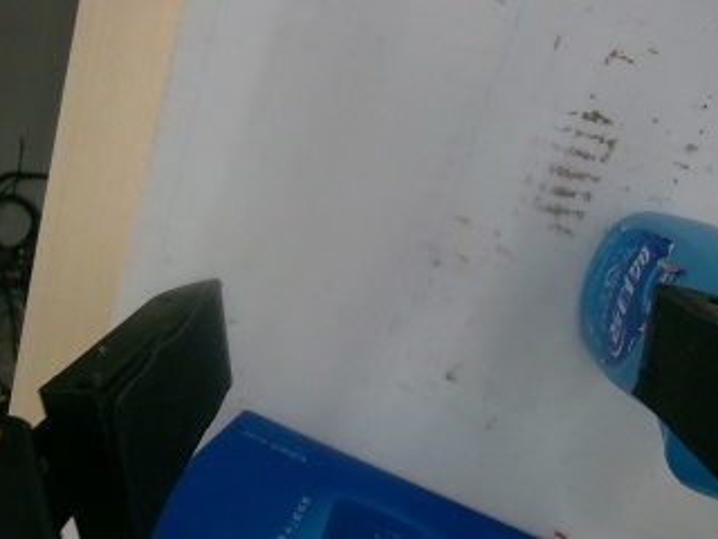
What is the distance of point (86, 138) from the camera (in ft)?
1.174

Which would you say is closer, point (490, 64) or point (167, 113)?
point (490, 64)

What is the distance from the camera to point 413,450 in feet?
1.093

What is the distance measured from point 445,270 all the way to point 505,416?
0.104 m

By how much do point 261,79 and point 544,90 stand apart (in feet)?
0.563

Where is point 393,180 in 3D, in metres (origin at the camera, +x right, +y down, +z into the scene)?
(0.022, -0.055, 0.302)

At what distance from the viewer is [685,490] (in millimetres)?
295

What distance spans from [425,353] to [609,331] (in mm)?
121

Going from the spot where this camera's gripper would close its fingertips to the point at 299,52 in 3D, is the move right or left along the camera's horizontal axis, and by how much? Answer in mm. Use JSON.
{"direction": "left", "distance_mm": 52}

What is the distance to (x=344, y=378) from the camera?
33.5cm

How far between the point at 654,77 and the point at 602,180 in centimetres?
6.0

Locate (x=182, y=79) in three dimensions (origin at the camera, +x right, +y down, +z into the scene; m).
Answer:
(-0.114, -0.123, 0.321)

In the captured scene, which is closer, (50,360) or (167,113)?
(167,113)

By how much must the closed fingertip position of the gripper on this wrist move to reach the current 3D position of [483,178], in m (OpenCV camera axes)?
(0.059, -0.062, 0.176)

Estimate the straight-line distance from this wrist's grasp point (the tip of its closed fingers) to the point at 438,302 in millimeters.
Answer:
200

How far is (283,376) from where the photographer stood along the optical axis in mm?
346

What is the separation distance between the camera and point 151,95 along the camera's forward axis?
333mm

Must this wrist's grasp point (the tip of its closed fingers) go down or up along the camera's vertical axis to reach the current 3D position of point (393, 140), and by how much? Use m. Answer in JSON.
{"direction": "up", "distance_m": 0.086}

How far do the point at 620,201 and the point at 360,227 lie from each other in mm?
156

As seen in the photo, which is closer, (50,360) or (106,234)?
(106,234)

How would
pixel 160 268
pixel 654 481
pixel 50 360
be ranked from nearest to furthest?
1. pixel 654 481
2. pixel 160 268
3. pixel 50 360

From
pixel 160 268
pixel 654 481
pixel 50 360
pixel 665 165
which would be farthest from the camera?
pixel 50 360

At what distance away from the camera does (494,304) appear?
30.1 cm

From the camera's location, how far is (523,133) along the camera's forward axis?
0.913ft

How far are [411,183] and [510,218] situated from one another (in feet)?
0.209

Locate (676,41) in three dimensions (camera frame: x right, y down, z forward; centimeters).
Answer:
(17.1, -12.3, 25.1)

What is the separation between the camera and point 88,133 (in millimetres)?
357
